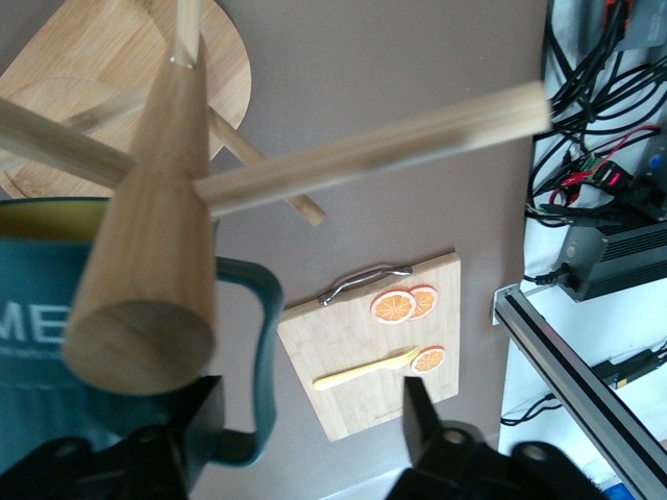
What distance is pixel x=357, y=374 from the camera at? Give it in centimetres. 57.4 cm
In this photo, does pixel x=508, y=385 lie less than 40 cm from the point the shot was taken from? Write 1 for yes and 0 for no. 0
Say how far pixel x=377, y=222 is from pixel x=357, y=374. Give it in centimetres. 24.5 cm
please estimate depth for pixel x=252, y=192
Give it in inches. 3.6 in
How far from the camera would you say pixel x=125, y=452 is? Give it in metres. 0.106 m
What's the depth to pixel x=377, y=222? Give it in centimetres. 44.1 cm
